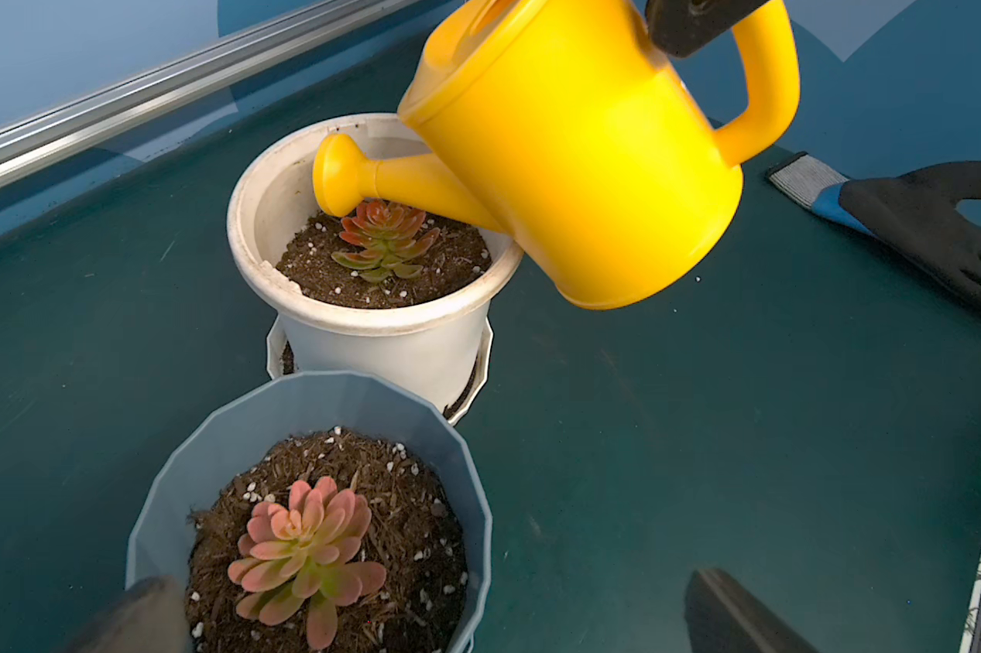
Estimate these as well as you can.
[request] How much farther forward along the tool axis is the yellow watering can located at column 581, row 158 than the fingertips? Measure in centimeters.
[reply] The yellow watering can located at column 581, row 158 lies ahead of the gripper tips, along the gripper axis, by 12.3 cm.
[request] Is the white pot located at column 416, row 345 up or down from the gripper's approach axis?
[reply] To aim directly at the white pot located at column 416, row 345, the end effector must shift, in its own frame, down.
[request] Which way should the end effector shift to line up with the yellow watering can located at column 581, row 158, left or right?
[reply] To grasp the yellow watering can located at column 581, row 158, the jaws have to slide right.
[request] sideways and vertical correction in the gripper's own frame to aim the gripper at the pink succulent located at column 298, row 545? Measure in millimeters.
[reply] To line the gripper up with the pink succulent located at column 298, row 545 in its own frame, it should move 57 mm left and 102 mm down.
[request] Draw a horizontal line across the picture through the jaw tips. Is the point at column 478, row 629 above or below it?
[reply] The point at column 478, row 629 appears below the jaw tips in the picture.
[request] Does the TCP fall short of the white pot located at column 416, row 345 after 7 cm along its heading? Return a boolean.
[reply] True
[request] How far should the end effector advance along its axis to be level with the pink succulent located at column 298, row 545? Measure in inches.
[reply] The remaining forward travel before the fingers are even with the pink succulent located at column 298, row 545 is 3.3 in.
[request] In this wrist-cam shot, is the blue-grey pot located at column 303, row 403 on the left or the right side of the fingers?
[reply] The blue-grey pot located at column 303, row 403 lies to the gripper's left.
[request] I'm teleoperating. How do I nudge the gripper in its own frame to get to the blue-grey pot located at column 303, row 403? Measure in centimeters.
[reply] In the end effector's frame, the offset from the fingertips to the blue-grey pot located at column 303, row 403 is 6.4 cm left, 7.4 cm down and 13.6 cm forward.
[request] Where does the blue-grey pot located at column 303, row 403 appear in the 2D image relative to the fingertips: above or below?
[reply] In the 2D image, the blue-grey pot located at column 303, row 403 is above the fingertips.
